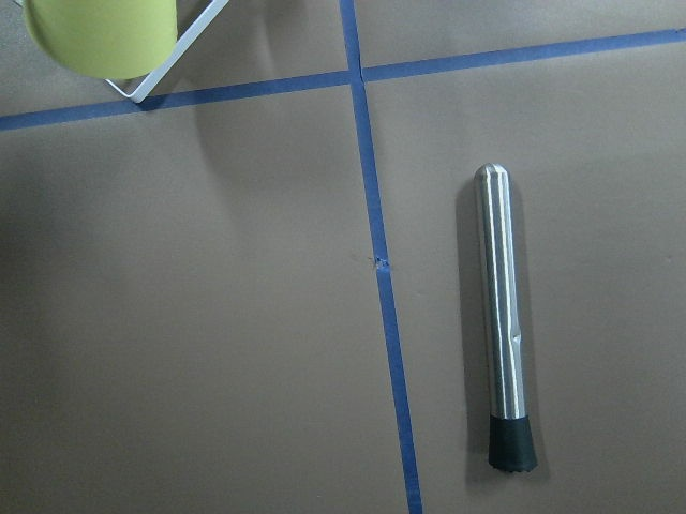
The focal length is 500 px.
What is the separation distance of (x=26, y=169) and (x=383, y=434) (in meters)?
0.313

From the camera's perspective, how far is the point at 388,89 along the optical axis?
35.3 cm

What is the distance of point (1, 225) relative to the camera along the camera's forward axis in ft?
1.140

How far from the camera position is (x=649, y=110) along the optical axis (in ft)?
1.173

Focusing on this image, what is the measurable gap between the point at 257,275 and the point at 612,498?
30.4 cm

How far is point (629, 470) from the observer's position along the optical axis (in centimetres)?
36.1

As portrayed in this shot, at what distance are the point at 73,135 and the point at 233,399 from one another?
0.712 ft

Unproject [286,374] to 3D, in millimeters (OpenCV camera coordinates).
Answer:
(-40, 81, 354)

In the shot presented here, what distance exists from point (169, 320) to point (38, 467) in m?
0.140

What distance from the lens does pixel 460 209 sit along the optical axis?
35.5 centimetres

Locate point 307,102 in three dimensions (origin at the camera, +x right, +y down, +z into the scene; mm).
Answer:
(-26, -111, 352)

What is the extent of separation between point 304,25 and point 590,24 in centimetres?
20.4

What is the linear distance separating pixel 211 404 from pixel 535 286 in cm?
24.5

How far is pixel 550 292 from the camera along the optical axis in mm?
358

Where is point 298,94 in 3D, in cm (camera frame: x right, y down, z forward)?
(-3.2, -11.7, 35.2)

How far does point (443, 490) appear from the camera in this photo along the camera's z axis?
14.09 inches

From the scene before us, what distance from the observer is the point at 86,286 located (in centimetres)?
35.0

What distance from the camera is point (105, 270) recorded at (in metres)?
0.350
